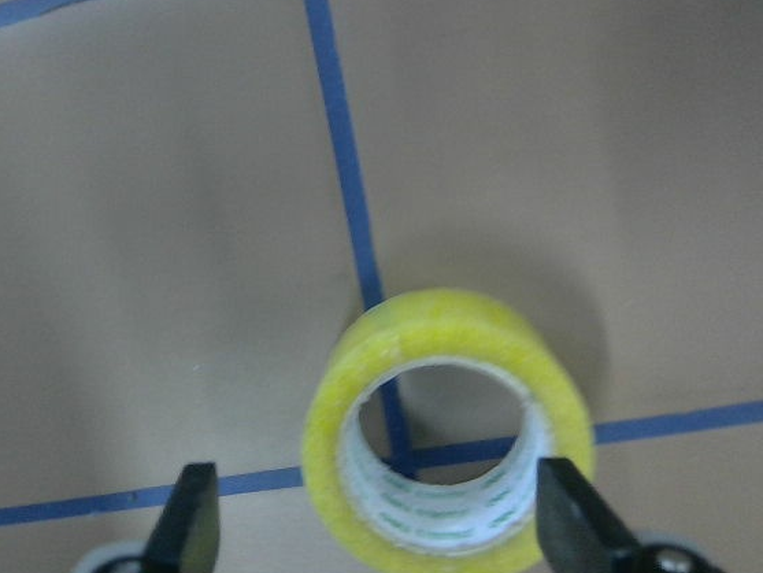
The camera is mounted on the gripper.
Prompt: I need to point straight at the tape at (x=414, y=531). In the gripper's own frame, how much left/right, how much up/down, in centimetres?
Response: Right 2.3 centimetres / down 6.5 centimetres

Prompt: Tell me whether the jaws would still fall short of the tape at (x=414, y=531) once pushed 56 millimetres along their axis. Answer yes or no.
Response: Yes

